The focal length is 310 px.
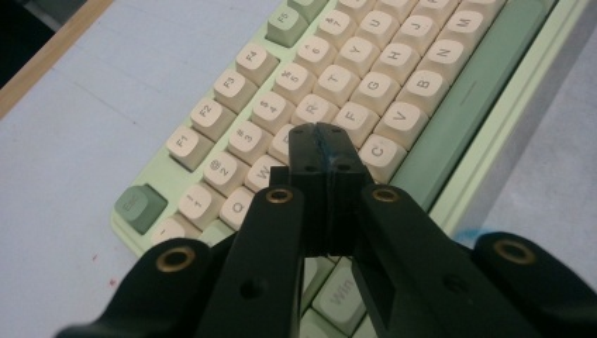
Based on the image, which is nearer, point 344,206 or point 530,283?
point 530,283

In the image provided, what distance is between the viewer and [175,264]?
0.201 feet

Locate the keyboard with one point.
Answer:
(366, 78)

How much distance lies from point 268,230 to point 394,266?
0.028m

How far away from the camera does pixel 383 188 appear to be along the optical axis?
0.276 ft

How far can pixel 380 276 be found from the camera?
8.1 centimetres

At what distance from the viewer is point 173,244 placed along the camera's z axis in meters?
0.066

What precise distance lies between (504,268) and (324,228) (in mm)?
48

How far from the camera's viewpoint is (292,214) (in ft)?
0.238

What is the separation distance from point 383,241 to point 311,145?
1.89 inches

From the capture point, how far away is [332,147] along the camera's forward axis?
0.333 feet

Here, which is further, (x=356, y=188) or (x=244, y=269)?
(x=356, y=188)

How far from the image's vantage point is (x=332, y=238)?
0.093 m

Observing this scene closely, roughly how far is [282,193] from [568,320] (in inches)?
2.37

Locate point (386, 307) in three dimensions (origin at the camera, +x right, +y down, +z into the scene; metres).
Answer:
(0.021, 0.033, 0.072)

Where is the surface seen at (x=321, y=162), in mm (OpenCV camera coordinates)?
(7, -2, 96)

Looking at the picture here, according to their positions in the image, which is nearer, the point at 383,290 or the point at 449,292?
the point at 449,292

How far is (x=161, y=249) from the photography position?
0.211 ft
